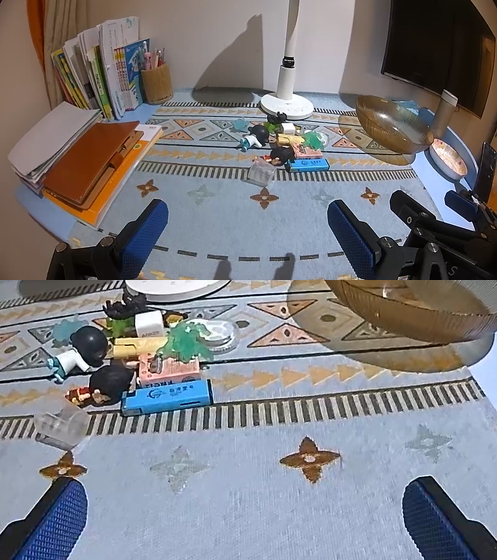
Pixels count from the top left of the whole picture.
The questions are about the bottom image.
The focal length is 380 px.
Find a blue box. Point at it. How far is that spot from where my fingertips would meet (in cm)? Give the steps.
Where the fingertips would meet: at (244, 476), depth ~ 12.9 cm
Blue box: at (167, 397), depth ~ 32.5 cm
Forward = object depth - fingertip depth = 32.5 - 12.9 = 19.6 cm
Right of the fingertips ~ -6.5 cm
Down from the fingertips ~ -1.4 cm
Distance = sqrt(forward**2 + right**2 + down**2) = sqrt(19.6**2 + (-6.5)**2 + (-1.4)**2) = 20.7 cm
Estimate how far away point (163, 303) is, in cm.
47.3
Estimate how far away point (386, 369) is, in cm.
35.2
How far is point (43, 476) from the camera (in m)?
0.277
